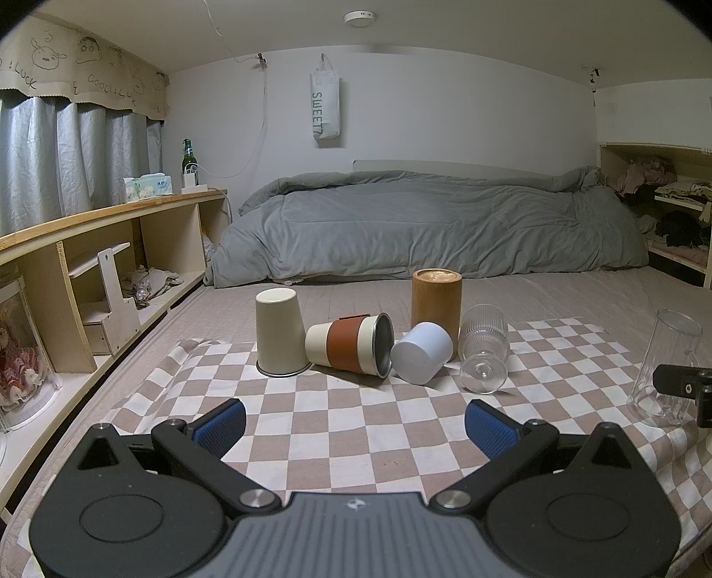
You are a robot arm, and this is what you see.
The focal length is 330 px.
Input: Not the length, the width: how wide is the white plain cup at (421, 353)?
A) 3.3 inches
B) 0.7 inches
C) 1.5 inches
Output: A
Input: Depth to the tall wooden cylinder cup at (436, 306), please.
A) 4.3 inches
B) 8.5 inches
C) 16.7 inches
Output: C
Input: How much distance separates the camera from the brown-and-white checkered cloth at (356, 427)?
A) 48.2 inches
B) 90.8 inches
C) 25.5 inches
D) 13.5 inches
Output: D
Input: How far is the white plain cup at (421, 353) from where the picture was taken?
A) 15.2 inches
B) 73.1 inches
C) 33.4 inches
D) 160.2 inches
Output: A
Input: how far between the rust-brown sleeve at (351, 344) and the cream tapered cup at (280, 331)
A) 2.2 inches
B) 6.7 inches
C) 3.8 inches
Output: C
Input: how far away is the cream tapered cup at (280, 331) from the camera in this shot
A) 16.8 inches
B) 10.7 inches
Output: A
